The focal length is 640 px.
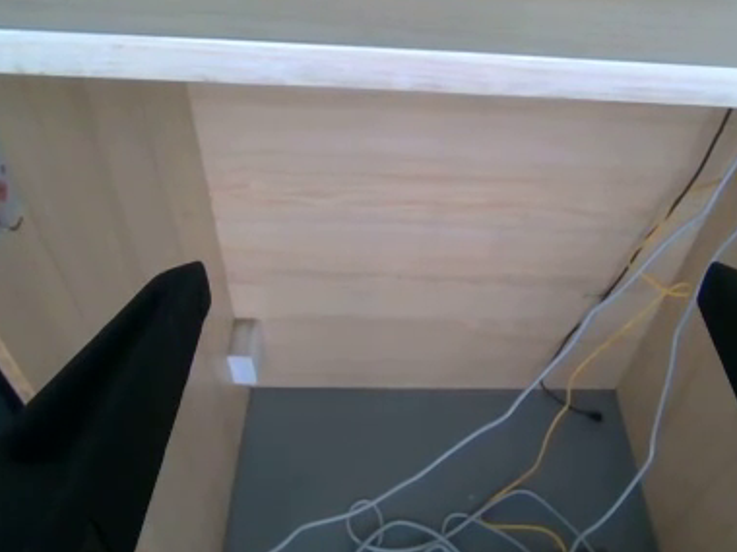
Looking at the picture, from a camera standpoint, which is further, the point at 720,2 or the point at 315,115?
the point at 315,115

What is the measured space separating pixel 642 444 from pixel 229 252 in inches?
30.70

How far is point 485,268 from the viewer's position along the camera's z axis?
3.320 ft

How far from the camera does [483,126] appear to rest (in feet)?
2.734

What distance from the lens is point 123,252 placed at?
58.9 centimetres

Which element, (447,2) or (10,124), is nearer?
(447,2)

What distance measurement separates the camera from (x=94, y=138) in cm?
53.9

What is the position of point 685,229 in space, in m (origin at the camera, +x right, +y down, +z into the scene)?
(0.466, -0.067, 0.919)

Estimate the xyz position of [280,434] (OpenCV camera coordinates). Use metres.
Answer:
(-0.154, 0.289, 1.167)

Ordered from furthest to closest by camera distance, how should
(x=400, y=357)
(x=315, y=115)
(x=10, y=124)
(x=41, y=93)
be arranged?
(x=400, y=357), (x=315, y=115), (x=41, y=93), (x=10, y=124)

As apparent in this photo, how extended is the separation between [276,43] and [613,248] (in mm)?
845

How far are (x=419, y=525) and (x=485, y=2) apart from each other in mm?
952

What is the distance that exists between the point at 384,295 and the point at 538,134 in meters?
0.363

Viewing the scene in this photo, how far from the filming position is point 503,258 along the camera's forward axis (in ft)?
3.273

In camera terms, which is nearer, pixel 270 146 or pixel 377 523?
pixel 270 146

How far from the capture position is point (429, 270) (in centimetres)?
101.6

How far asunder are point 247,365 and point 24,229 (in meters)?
0.639

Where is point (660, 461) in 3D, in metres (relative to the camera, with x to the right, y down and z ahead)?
(0.497, 0.317, 1.050)

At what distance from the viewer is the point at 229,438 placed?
1.071m

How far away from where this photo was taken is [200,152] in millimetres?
861

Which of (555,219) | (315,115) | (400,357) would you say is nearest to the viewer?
(315,115)

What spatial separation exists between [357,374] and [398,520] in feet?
0.898

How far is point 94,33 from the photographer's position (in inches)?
9.64
